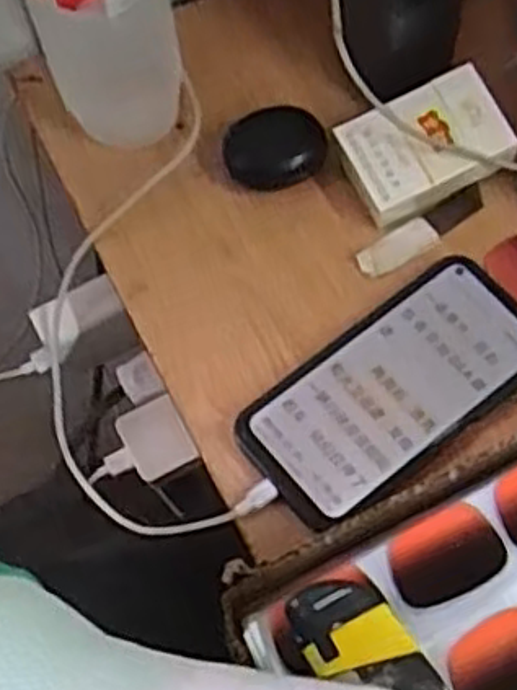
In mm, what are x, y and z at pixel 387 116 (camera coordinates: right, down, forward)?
(72, -126, 543)

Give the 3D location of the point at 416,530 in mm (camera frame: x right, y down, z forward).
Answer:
(67, 79, 395)

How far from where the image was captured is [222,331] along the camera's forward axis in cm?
53.6

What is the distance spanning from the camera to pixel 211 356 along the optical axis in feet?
1.732

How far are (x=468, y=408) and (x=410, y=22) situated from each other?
0.695 feet

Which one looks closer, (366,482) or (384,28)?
(366,482)

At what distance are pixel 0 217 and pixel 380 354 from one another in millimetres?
363

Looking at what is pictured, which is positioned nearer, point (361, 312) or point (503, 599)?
point (503, 599)

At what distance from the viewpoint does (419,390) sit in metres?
0.496

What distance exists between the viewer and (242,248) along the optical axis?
554 millimetres

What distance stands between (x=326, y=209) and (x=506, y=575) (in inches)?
10.11

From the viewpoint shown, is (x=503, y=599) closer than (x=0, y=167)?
Yes

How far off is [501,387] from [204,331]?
6.49 inches

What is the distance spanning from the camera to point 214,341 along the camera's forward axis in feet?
1.747

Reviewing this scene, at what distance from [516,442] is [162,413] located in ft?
0.800

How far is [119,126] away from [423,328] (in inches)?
8.56

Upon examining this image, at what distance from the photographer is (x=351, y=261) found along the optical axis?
55.2 centimetres

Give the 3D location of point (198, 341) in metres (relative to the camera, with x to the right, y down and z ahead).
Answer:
(-0.032, -0.001, 0.533)

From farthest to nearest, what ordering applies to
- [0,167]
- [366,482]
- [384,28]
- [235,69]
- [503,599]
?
[0,167], [235,69], [384,28], [366,482], [503,599]

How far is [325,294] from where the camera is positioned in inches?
21.42

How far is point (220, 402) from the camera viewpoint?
51.3 centimetres

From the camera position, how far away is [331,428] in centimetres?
49.1

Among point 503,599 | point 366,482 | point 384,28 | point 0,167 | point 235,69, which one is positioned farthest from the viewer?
point 0,167
